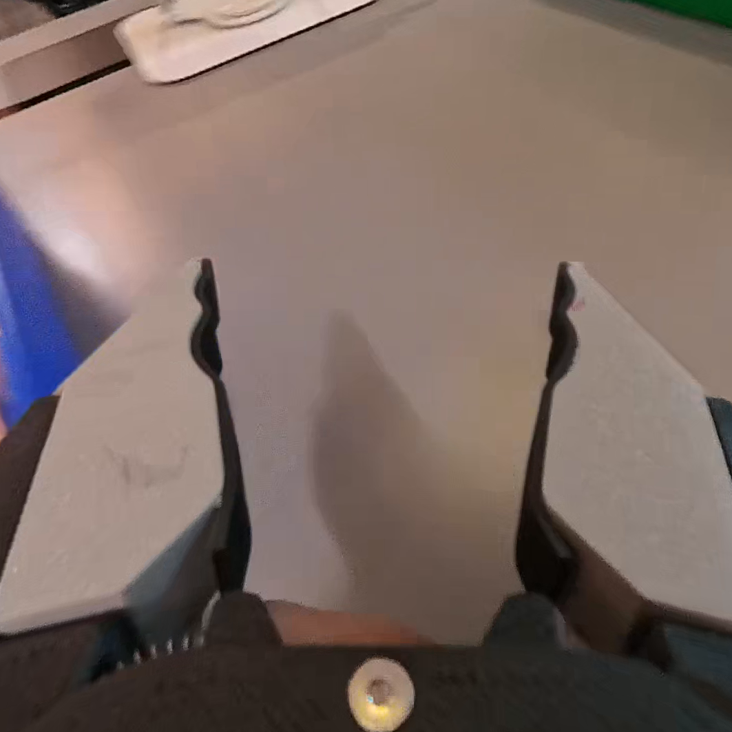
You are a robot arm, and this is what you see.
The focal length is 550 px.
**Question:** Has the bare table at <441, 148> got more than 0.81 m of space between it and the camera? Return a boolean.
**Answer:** False

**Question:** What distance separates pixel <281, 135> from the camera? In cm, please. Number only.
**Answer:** 38.0

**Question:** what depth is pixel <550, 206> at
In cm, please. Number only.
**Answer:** 29.6

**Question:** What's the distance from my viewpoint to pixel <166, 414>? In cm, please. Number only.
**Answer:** 8.7

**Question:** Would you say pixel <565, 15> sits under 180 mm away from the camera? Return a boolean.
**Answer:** False

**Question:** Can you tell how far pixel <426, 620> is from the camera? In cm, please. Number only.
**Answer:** 20.2

